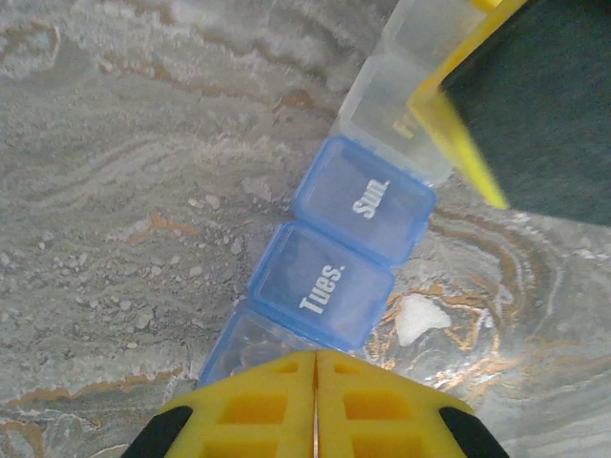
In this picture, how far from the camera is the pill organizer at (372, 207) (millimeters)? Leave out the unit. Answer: 112
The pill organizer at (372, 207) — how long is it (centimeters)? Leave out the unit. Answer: 4.0
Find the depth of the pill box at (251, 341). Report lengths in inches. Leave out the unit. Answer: 4.6
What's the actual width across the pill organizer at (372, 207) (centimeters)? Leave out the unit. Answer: 2.7
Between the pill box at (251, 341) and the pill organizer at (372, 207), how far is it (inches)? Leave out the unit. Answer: 2.2
